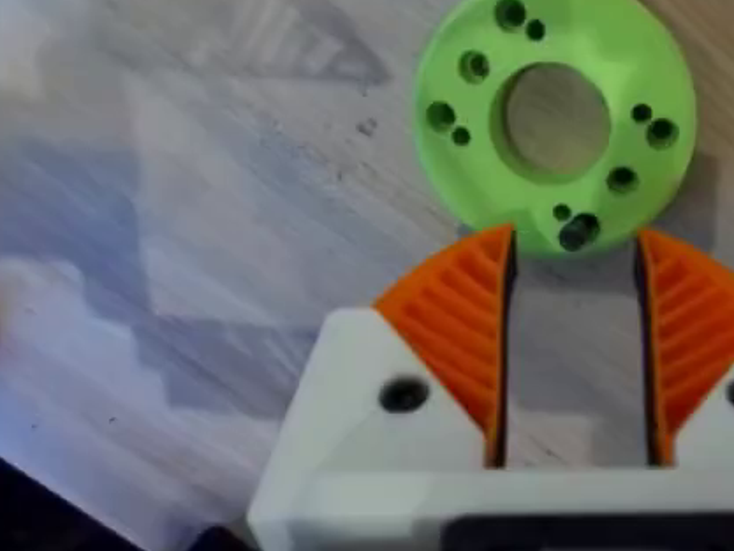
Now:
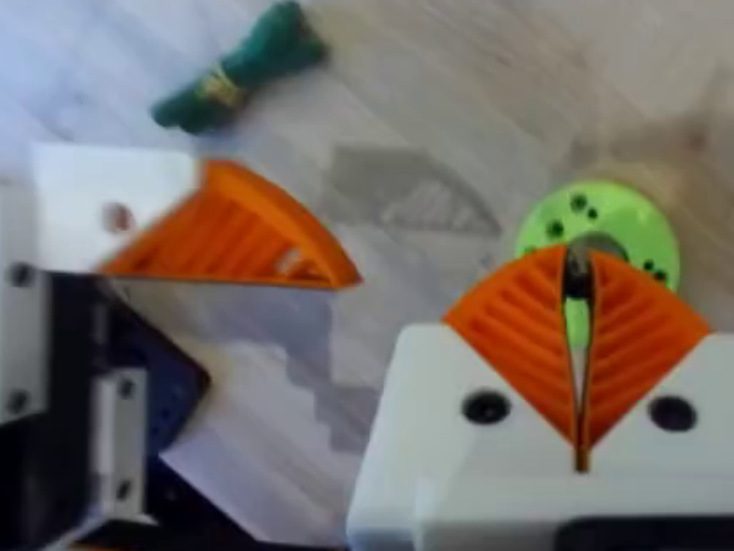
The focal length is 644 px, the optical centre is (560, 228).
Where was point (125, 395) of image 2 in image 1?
out of view
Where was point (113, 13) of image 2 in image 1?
out of view
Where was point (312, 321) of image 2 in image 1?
[108, 224]
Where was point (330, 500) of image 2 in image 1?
[178, 469]
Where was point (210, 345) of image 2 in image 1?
out of view
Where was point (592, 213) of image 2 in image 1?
[536, 31]
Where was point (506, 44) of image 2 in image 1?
out of view
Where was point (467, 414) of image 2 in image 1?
on the gripper
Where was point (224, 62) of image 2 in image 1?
out of view
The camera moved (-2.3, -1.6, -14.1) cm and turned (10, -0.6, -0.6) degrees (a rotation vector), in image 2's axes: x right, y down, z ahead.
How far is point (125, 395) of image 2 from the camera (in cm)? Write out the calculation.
Same point in image 1: out of view, so can't triangulate
Estimated depth ~ 25.1 cm
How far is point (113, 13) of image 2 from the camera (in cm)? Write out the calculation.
Same point in image 1: out of view, so can't triangulate
Estimated depth ~ 38.0 cm
